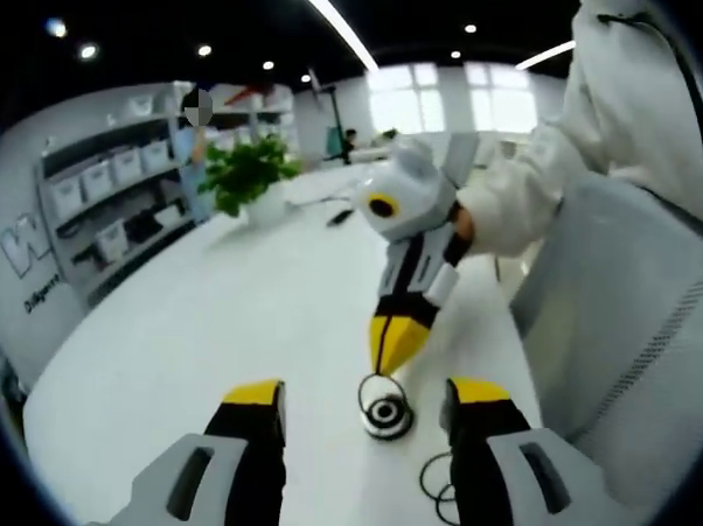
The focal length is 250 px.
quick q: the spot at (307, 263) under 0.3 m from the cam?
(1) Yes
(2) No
2
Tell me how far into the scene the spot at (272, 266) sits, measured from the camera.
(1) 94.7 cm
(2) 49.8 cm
2
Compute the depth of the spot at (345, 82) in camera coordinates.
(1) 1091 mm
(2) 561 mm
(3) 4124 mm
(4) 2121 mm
3
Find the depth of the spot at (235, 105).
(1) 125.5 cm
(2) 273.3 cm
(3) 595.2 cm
2
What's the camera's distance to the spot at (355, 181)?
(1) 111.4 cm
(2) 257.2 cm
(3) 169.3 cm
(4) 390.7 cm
1
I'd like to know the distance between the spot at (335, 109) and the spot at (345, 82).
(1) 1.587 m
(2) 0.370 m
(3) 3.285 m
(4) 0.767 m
3
